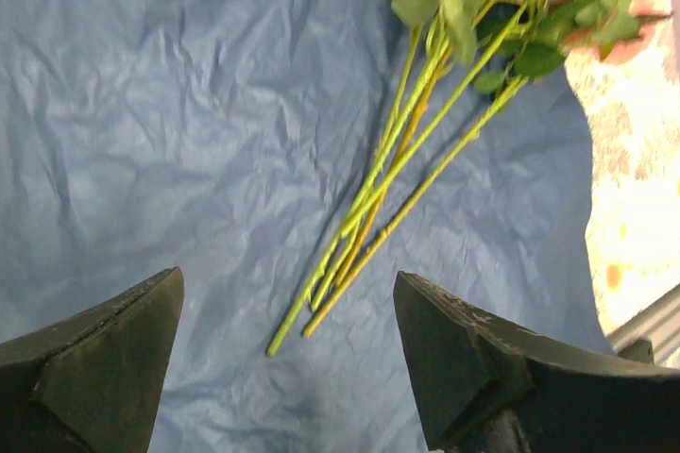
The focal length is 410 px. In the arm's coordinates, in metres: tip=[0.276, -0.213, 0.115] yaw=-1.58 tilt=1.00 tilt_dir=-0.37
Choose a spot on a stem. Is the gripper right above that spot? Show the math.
Stem: pixel (518, 82)
Spot straight below the gripper: (205, 267)
Gap right in the image ≈ 0.264 m
Gap up in the image ≈ 0.152 m
Image right, in the arm's axes = (cos(yaw), sin(yaw)) = (cos(-1.58), sin(-1.58)) = (-0.009, -1.000)
Image up, in the arm's axes = (-sin(yaw), cos(yaw)) = (1.000, -0.009)
Move = gap right · image right + gap up · image up = 0.264 · (-0.009, -1.000) + 0.152 · (1.000, -0.009) = (0.150, -0.265) m
Target = tip + move = (0.276, -0.213) + (0.150, -0.265) = (0.426, -0.478) m
Distance to move = √(0.150² + (-0.265)²) = 0.305 m
Lined up (within 0.02 m)? 0.305 ≥ 0.02, so no
